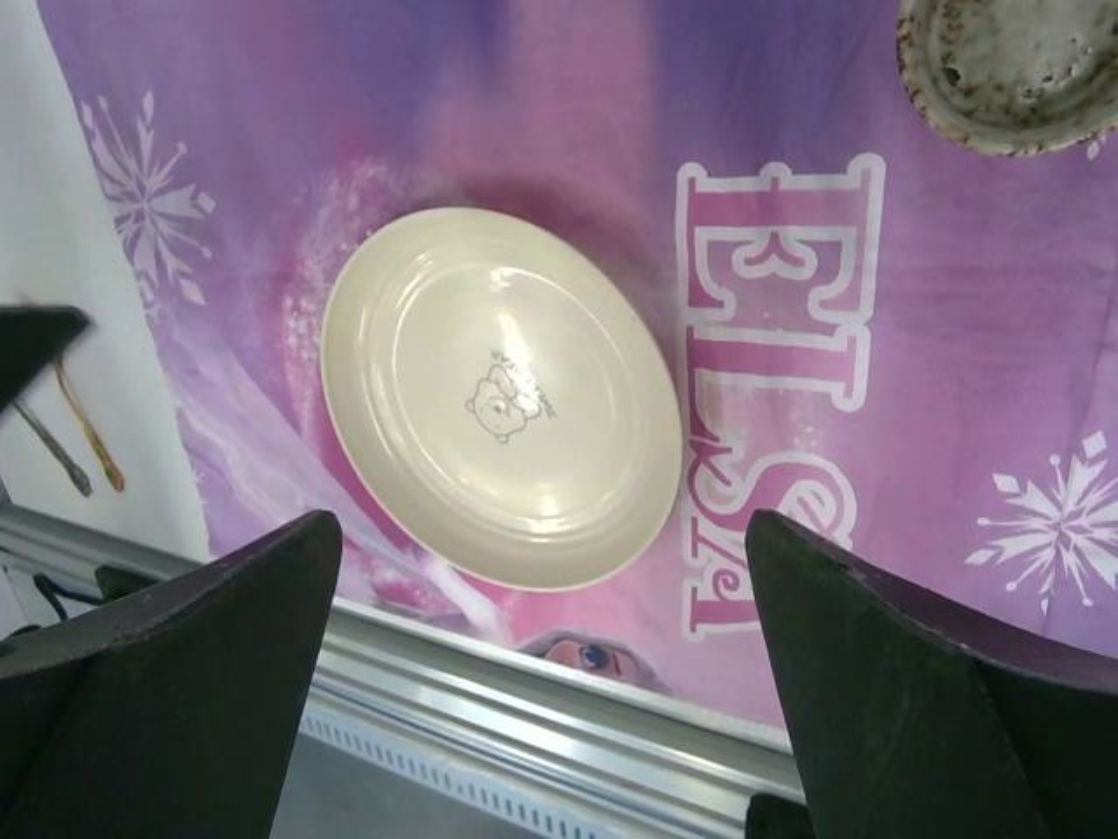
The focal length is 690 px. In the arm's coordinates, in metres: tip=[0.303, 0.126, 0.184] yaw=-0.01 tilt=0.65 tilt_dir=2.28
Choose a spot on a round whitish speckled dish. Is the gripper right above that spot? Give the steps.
Round whitish speckled dish: pixel (1010, 67)
Going straight down, the gripper lands at: (722, 336)
Gap right in the picture ~ 0.081 m
Gap up in the picture ~ 0.098 m
Picture right, in the arm's axes = (cos(yaw), sin(yaw)) = (cos(-0.01), sin(-0.01)) = (1.000, -0.010)
Picture up, in the arm's axes = (-sin(yaw), cos(yaw)) = (0.010, 1.000)
Move = gap right * picture right + gap up * picture up = 0.081 * (1.000, -0.010) + 0.098 * (0.010, 1.000) = (0.082, 0.097) m
Target = tip + move = (0.303, 0.126) + (0.082, 0.097) = (0.385, 0.223) m
Distance to move = sqrt(0.082**2 + 0.097**2) = 0.127 m
Lined up (within 0.02 m)? 0.127 >= 0.02, so no
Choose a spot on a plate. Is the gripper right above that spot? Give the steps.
Plate: pixel (502, 399)
Going straight down, the gripper lands at: (722, 336)
Gap right in the picture ~ -0.108 m
Gap up in the picture ~ -0.047 m
Picture right, in the arm's axes = (cos(yaw), sin(yaw)) = (cos(-0.01), sin(-0.01)) = (1.000, -0.010)
Picture up, in the arm's axes = (-sin(yaw), cos(yaw)) = (0.010, 1.000)
Move = gap right * picture right + gap up * picture up = -0.108 * (1.000, -0.010) + (-0.047) * (0.010, 1.000) = (-0.108, -0.046) m
Target = tip + move = (0.303, 0.126) + (-0.108, -0.046) = (0.195, 0.080) m
Distance to move = sqrt((-0.108)**2 + (-0.046)**2) = 0.117 m
Lined up (within 0.02 m)? 0.117 >= 0.02, so no
